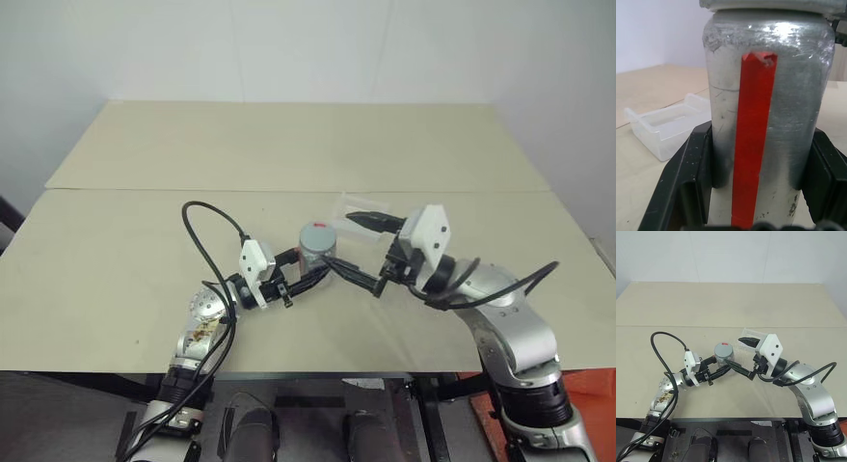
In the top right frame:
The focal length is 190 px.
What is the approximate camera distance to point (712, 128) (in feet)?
0.249

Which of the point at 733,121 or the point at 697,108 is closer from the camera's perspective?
the point at 733,121

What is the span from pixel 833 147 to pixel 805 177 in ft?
0.056

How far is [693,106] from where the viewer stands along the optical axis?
297mm

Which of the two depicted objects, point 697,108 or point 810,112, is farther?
point 697,108

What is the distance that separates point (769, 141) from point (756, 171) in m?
0.013

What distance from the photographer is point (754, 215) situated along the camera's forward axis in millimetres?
76

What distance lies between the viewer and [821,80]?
60 mm

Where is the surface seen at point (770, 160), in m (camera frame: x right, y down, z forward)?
(0.014, 0.016, 0.065)

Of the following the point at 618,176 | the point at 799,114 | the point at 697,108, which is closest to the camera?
the point at 799,114

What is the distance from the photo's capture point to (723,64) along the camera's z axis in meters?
0.061

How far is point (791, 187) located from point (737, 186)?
0.022 metres

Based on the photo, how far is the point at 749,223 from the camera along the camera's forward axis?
7.8cm

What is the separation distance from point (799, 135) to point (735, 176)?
2.7 cm

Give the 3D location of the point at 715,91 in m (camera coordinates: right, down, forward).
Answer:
(-0.005, -0.008, 0.065)

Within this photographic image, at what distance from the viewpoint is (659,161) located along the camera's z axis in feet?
0.709

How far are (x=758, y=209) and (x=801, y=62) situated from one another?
5.8cm

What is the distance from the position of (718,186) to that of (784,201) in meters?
0.028

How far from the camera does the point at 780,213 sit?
0.261 feet

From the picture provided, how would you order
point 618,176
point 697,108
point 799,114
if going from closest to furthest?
point 799,114, point 618,176, point 697,108

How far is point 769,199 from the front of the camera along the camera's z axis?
7.3cm

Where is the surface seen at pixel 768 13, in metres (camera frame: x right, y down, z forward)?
(0.011, -0.031, 0.056)

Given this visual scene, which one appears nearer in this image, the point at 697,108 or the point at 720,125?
the point at 720,125
